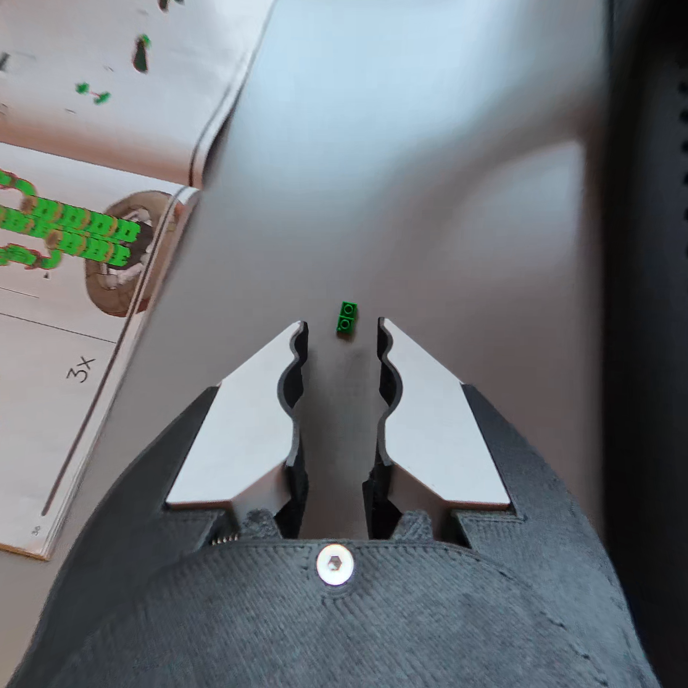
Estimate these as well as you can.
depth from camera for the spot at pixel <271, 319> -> roughly 6.5 inches
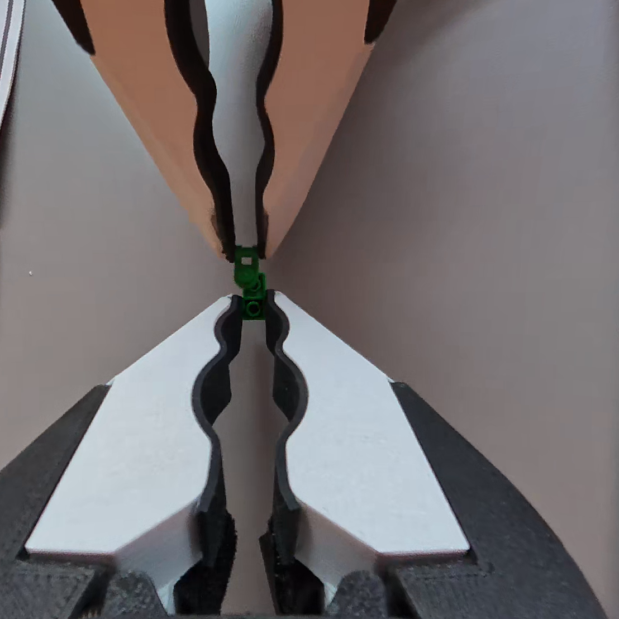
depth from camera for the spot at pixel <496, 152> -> roughly 6.6 inches
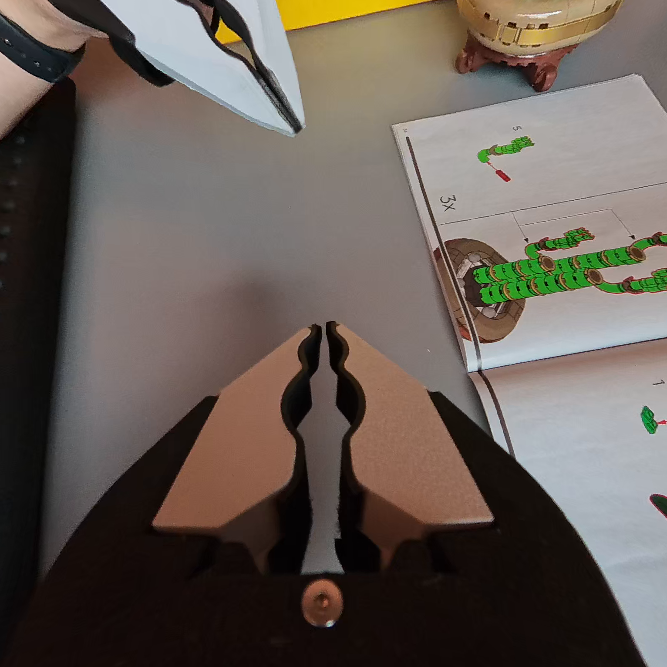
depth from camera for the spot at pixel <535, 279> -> roughly 8.0 inches
